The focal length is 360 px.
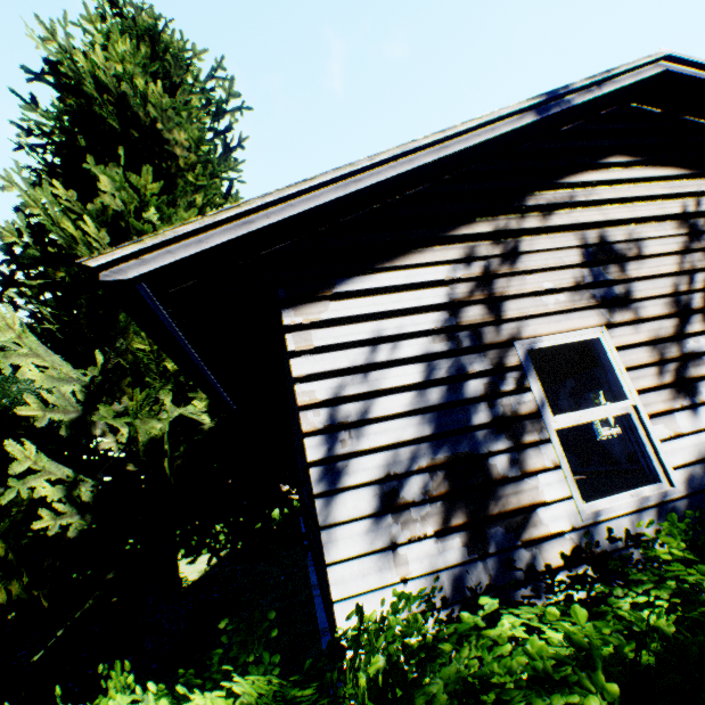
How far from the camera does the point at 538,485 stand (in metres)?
3.04

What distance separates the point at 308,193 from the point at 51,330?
387 inches

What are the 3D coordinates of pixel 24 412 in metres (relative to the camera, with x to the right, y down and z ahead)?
(-5.18, 0.96, 5.70)

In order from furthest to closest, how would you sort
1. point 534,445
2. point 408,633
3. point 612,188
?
point 612,188
point 534,445
point 408,633

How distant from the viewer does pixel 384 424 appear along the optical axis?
3021 mm

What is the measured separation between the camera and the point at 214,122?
1206 centimetres

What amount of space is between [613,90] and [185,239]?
16.5 feet

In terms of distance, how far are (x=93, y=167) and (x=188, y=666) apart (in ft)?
37.1

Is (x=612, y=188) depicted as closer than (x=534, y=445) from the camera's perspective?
No

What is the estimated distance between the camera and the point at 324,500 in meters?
2.75

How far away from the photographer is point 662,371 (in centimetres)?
361

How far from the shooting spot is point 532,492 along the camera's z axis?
3.01 metres

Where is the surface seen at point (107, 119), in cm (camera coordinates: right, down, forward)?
(-664, -633, 983)

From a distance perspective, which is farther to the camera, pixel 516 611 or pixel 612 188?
pixel 612 188

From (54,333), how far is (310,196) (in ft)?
28.9

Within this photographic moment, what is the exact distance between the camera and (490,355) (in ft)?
11.1

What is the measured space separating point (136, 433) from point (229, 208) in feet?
15.2

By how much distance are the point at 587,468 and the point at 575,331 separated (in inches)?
474

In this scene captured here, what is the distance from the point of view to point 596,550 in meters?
2.92

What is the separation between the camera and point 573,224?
4.12 meters

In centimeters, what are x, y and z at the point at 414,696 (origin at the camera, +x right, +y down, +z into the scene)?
(19, 105, 111)

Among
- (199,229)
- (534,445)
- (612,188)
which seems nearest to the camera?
(199,229)
